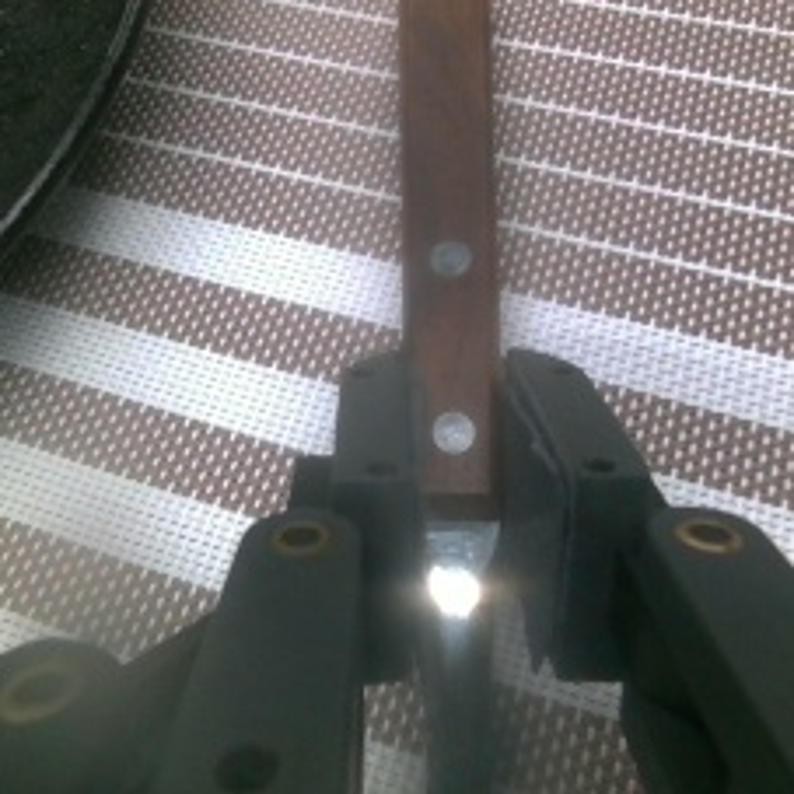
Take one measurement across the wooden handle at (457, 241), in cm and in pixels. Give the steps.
Real size ≈ 1.2 cm
Opposite edges: (402, 242), (493, 241)
Apparent size = √((493 - 402)² + (242 - 241)²) = 91 px
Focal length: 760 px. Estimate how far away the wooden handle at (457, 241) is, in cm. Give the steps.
Distance = focal length · real size / apparent size = 760 · 1.2 / 91 = 10.0 cm
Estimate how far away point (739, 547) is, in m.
0.067
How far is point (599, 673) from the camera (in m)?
0.080
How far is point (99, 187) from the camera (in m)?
0.131
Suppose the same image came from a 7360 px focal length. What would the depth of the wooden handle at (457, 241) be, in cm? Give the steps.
Distance = focal length · real size / apparent size = 7360 · 1.2 / 91 = 97.1 cm
